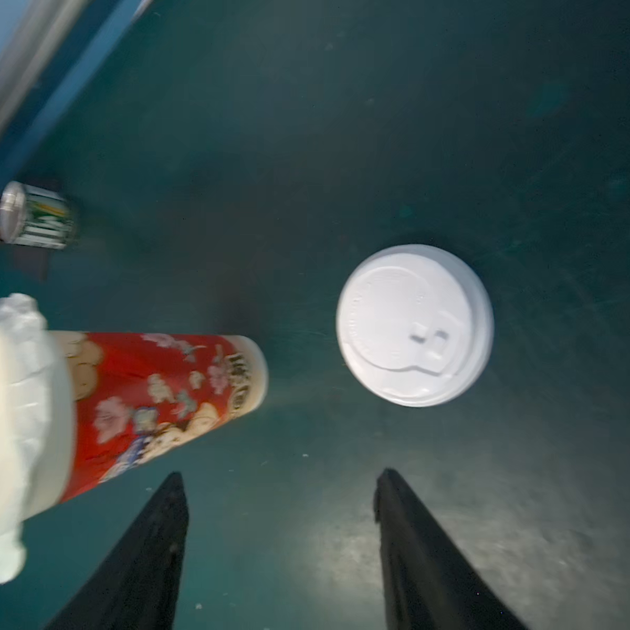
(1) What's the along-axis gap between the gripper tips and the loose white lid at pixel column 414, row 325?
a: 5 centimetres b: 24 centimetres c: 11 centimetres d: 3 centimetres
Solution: c
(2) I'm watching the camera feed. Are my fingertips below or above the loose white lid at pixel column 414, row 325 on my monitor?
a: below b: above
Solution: a
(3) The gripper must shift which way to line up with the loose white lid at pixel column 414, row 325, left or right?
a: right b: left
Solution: a
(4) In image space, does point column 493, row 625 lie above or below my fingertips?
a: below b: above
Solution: a
